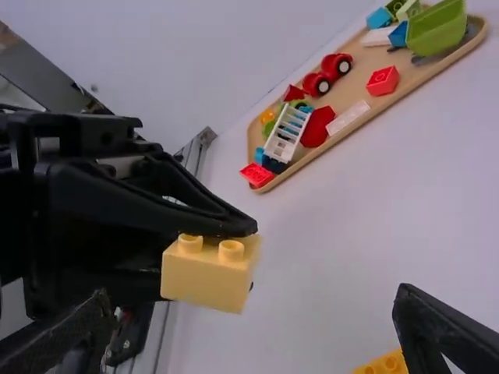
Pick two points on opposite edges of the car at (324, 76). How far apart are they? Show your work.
Physical span: about 9.1 cm
Endpoints: (308, 93), (347, 54)
Span in the image = sqrt((347 - 308)^2 + (93 - 54)^2) = 55 px
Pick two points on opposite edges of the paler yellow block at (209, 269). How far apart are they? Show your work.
Physical span: about 2.6 cm
Endpoints: (207, 306), (211, 239)
Span in the image = sqrt((211 - 207)^2 + (306 - 239)^2) = 67 px
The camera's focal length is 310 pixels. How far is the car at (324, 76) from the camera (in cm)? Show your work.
Distance = focal length * physical span / span in the image = 310 * 9.1 / 55 = 51.3 cm
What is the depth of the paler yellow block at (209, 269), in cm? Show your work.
Distance = focal length * physical span / span in the image = 310 * 2.6 / 67 = 12.0 cm
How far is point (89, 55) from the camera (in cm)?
72.9
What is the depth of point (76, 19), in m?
0.68
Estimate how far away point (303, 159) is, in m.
0.44
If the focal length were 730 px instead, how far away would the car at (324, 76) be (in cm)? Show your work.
Distance = focal length * physical span / span in the image = 730 * 9.1 / 55 = 120.8 cm
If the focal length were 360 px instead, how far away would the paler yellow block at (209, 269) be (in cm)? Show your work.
Distance = focal length * physical span / span in the image = 360 * 2.6 / 67 = 14.0 cm
